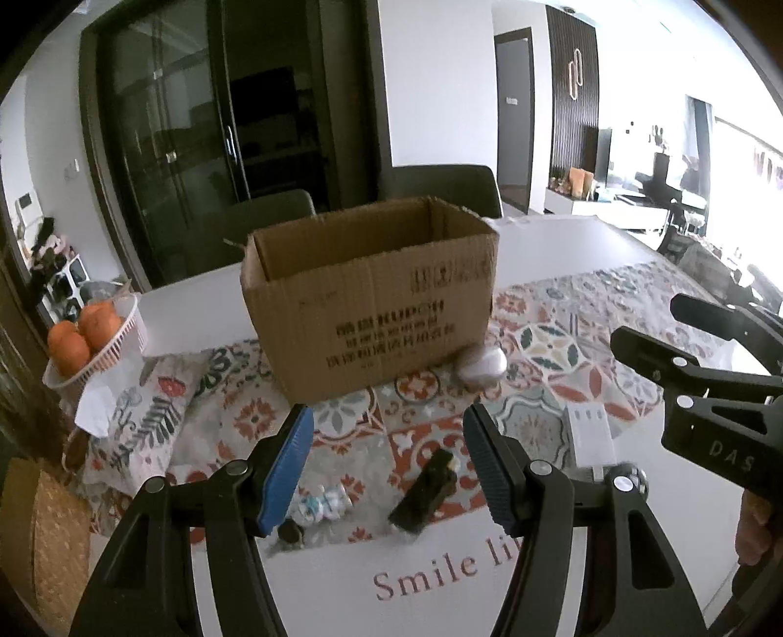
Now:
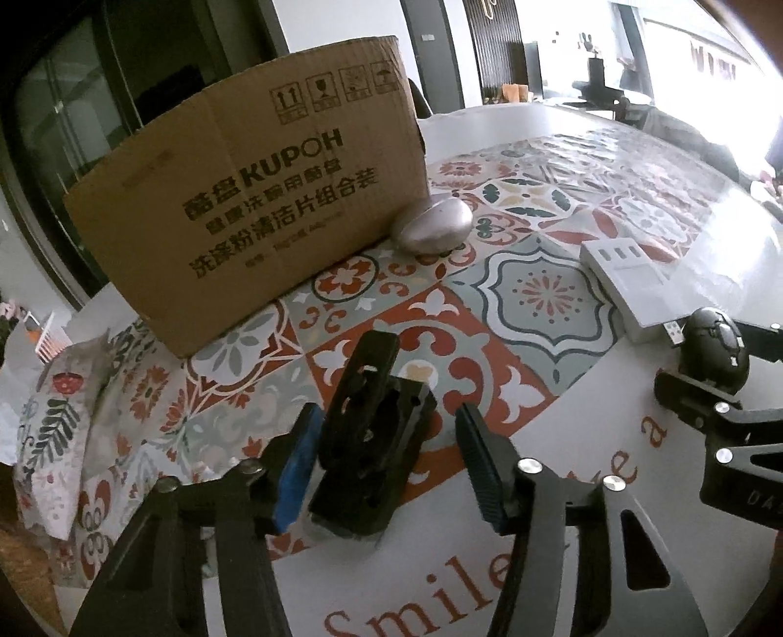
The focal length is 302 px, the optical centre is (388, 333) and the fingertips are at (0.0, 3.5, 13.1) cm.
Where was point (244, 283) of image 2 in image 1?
[354, 374]
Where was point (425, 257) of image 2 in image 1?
[470, 388]
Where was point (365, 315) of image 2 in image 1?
[427, 418]
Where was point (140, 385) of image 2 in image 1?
[244, 410]
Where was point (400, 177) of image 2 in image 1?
[469, 329]
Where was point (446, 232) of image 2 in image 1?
[487, 377]
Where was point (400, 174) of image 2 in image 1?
[469, 328]
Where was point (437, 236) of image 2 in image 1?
[481, 378]
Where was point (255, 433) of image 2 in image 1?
[350, 472]
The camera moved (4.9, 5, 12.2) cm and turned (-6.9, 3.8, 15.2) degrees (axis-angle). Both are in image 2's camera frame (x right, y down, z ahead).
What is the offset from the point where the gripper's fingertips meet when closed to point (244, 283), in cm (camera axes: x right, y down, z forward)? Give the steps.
Same point in image 1: (354, 374)
Lens distortion: too large to triangulate
Depth ~ 18.2 cm
Right of the camera ~ -9.5 cm
Down from the camera ~ -3.3 cm
From the fingertips = (right, down, depth) - fingertips = (-9.5, -3.3, 18.2) - (0.0, 3.5, 13.1) = (-9.5, -6.8, 5.1) cm
Between the fingers? no
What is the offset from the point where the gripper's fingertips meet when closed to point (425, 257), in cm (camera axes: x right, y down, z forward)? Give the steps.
Same point in image 1: (470, 388)
Lens distortion: small
Corrected for the turn = (470, 388) rotated by (6.9, -3.8, -15.2) degrees = (455, 331)
Shift in y = 331 - 257 = 74 px
Pixels from centre = 331 - 333 = -2 px
Depth = (focal length * move down - pixels from centre * move ahead) / shift = (302 * 5 - (-2) * 12.2) / 74 = (1510 - (-24.4)) / 74 = 1534.4 / 74 = 20.7 cm
Right of the camera = (x - centre x) * depth / focal length = (425 - 388) * 20.7 / 302 = 2.5 cm
Down from the camera = (y - centre y) * depth / focal length = (257 - 333) * 20.7 / 302 = -5.2 cm
From the fingertips = (right, down, depth) - fingertips = (2.5, -5.2, 20.7) - (0.0, 3.5, 13.1) = (2.5, -8.7, 7.6) cm
Between the fingers? no
